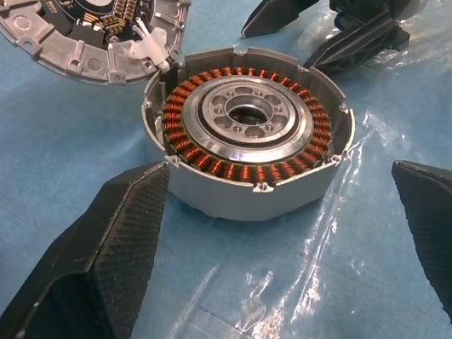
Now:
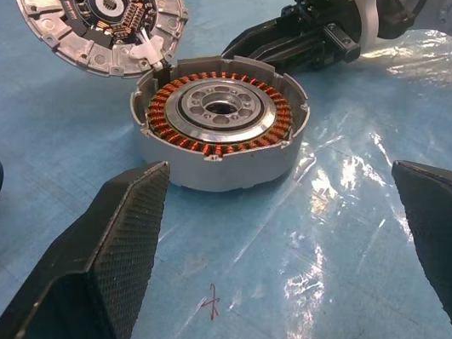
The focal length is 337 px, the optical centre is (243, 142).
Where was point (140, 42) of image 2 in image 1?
[139, 37]
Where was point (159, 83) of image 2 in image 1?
[167, 87]
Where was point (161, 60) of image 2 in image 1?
[167, 59]
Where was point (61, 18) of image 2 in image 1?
[38, 13]
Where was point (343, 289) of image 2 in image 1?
[417, 319]
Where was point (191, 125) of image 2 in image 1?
[220, 142]
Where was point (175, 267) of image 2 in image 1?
[231, 321]
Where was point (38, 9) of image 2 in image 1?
[7, 4]
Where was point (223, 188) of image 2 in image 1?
[269, 216]
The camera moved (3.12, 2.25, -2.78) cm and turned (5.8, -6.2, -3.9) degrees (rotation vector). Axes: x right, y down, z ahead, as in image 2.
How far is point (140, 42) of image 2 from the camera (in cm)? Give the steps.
Match in image 1: (139, 37)
Lens distortion: small
Corrected for the turn = (139, 37) rotated by (-5.8, 6.2, 3.9) degrees = (186, 70)
Parallax in x = 186 − 140 = 46 px
Pixels from centre = 186 − 243 = -57 px
Depth = (focal length × move right − pixels from centre × move ahead) / parallax = (337 × 3.12 − (-57) × (-2.78)) / 46 = (1051.44 − 158.46) / 46 = 892.98 / 46 = 19.4 cm
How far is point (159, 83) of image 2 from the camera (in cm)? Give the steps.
Match in image 1: (167, 87)
Lens distortion: small
Corrected for the turn = (167, 87) rotated by (-5.8, 6.2, 3.9) degrees = (208, 119)
Parallax in x = 208 − 159 = 49 px
Pixels from centre = 208 − 243 = -35 px
Depth = (focal length × move right − pixels from centre × move ahead) / parallax = (337 × 3.12 − (-35) × (-2.78)) / 49 = (1051.44 − 97.3) / 49 = 954.14 / 49 = 19.5 cm
